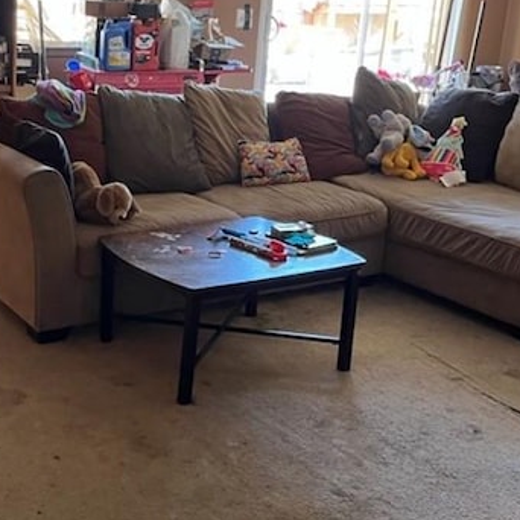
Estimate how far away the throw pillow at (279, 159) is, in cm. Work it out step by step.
Edges: (239, 166), (306, 161)
Real size ~ 32.5 cm
Apparent size = sqrt((306 - 239)**2 + (166 - 161)**2) = 67 px
Focal length ~ 910 px
Depth = focal length * real size / apparent size = 910 * 32.5 / 67 = 441.4 cm
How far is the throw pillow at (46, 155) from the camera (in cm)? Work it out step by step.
Edges: (14, 127), (73, 178)
Real size ~ 30.7 cm
Apparent size = sqrt((73 - 14)**2 + (178 - 127)**2) = 78 px
Depth = focal length * real size / apparent size = 910 * 30.7 / 78 = 358.2 cm
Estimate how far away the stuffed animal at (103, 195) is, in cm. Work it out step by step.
Edges: (71, 173), (138, 210)
Real size ~ 29.7 cm
Apparent size = sqrt((138 - 71)**2 + (210 - 173)**2) = 77 px
Depth = focal length * real size / apparent size = 910 * 29.7 / 77 = 351.0 cm
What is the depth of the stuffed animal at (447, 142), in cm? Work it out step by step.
Edges: (455, 117), (455, 169)
Real size ~ 26.2 cm
Apparent size = 169 - 117 = 52 px
Depth = focal length * real size / apparent size = 910 * 26.2 / 52 = 458.5 cm
